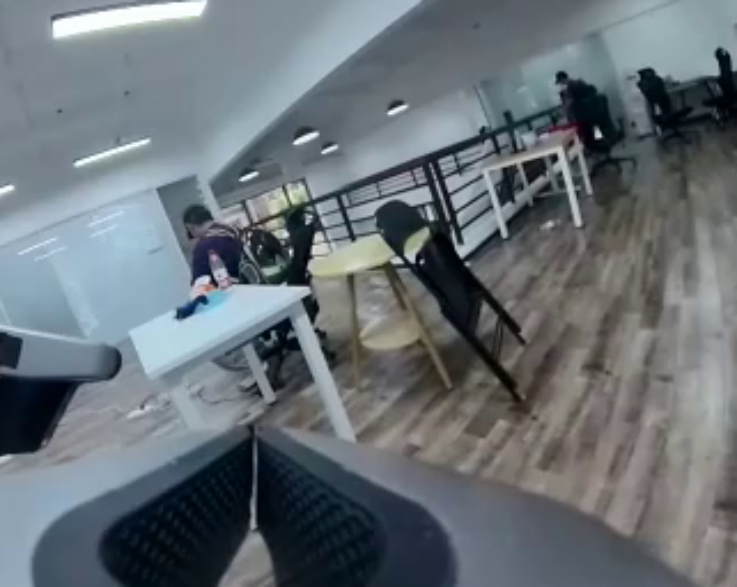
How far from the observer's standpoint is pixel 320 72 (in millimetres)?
3115

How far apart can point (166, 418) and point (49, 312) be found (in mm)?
4143

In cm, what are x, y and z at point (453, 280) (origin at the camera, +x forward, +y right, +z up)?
(163.6, 38.9, 5.5)

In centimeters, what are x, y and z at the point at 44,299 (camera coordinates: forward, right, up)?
(393.8, -503.5, -23.6)

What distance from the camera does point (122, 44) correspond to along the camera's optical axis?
8.779 ft

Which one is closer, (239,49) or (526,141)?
(526,141)

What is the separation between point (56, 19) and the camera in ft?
3.854

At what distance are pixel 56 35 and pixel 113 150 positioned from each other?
302.7 cm

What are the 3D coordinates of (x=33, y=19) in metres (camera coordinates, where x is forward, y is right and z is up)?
(1.555, -2.850, 2.507)

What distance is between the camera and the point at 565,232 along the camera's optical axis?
298.4 cm

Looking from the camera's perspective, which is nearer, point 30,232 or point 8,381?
point 8,381

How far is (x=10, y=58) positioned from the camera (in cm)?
175.9

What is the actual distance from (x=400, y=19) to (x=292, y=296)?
2.600m

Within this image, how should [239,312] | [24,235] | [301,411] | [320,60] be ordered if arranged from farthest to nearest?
[24,235] > [320,60] > [301,411] > [239,312]

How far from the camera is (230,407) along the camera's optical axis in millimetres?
2060

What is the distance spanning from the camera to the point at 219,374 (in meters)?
2.558

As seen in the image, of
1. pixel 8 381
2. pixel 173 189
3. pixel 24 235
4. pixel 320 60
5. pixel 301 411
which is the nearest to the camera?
pixel 8 381

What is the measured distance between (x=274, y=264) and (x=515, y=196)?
3.520 m

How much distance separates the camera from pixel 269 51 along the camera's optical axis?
11.204ft

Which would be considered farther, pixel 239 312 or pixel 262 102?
pixel 262 102

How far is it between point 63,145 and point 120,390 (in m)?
4.224

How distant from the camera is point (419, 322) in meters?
1.638

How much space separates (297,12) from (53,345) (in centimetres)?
408.4
